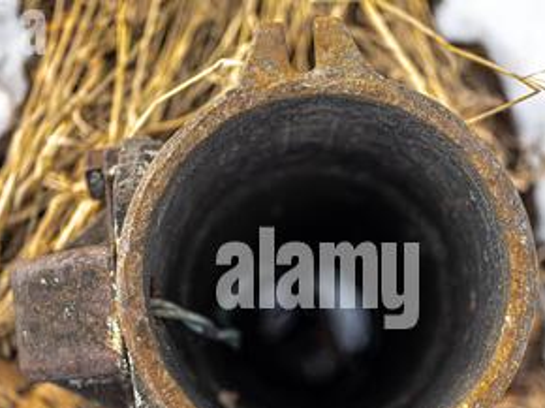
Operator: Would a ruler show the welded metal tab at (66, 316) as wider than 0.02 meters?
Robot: yes
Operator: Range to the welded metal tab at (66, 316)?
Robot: 0.573 meters
